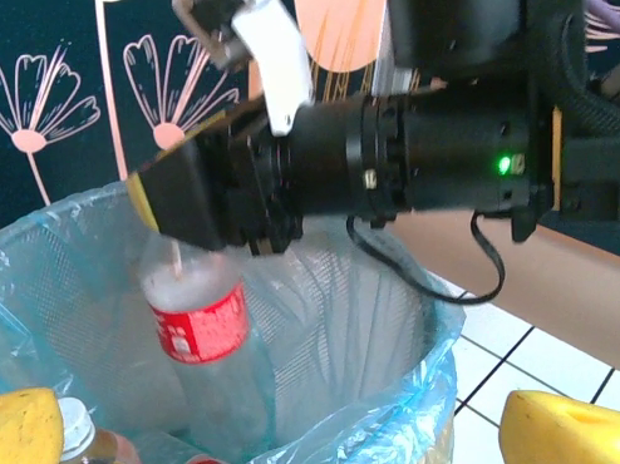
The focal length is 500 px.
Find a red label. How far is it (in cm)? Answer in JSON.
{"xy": [198, 336], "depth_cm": 30.2}
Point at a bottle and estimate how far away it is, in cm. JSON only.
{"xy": [98, 457], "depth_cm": 26.6}
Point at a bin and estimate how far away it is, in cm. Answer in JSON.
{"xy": [43, 306], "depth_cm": 31.5}
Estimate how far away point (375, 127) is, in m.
0.213
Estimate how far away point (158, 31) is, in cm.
48.7
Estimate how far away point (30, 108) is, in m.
0.434
